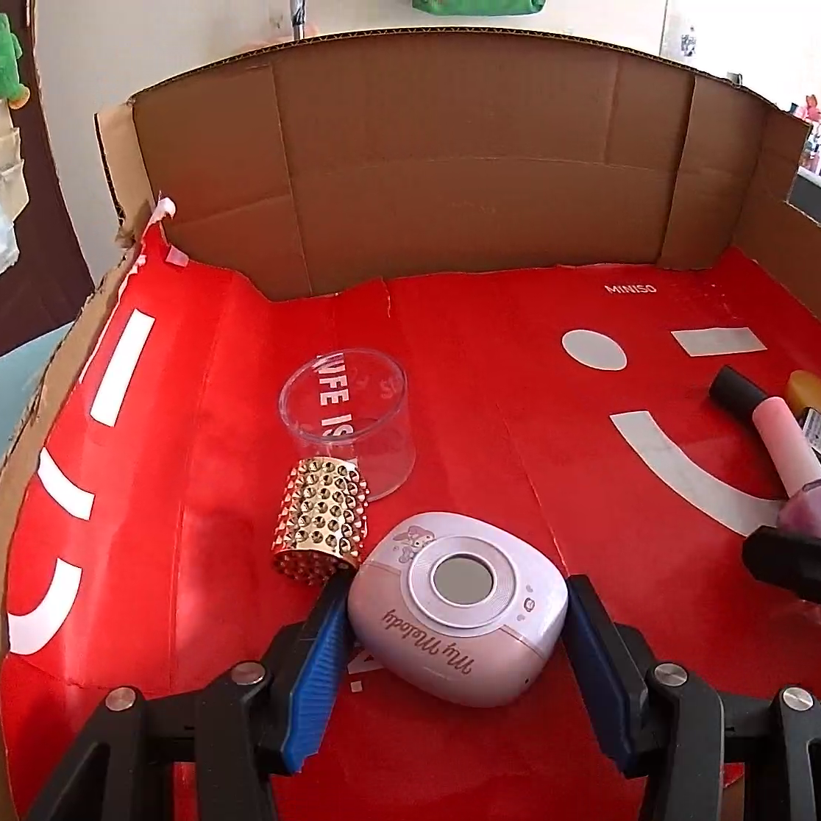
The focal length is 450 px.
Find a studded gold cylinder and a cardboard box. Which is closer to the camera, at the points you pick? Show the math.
Studded gold cylinder: pixel (323, 509), depth ≈ 11.7 cm
Cardboard box: pixel (315, 167), depth ≈ 17.0 cm
Depths: 11.7 < 17.0
Closer to the camera: studded gold cylinder
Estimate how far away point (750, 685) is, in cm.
10.7
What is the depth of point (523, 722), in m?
0.105
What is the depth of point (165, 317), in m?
0.156
